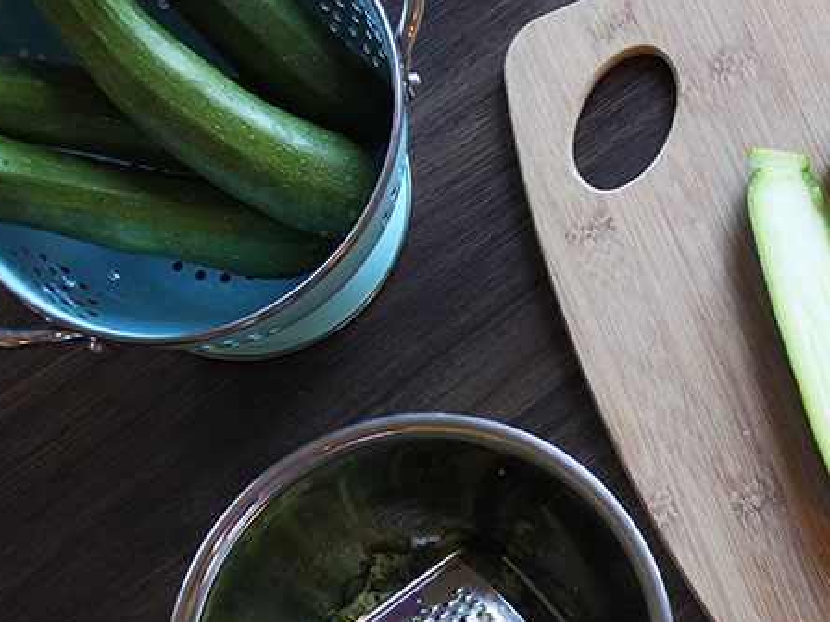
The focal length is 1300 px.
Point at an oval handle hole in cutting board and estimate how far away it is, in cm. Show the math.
Pixel: (625, 121)
Endpoints: (593, 186), (656, 56)
Size in the image = √((656 - 593)² + (186 - 56)²) = 144 px
Actual size ≈ 6.5 cm
Depth = focal length × actual size / size in the image = 1300 × 6.5 / 144 = 58.7 cm
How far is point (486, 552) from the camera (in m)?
0.541
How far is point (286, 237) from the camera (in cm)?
51.5
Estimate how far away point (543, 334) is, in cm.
57.7
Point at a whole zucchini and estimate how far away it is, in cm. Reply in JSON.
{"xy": [112, 206], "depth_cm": 49.6}
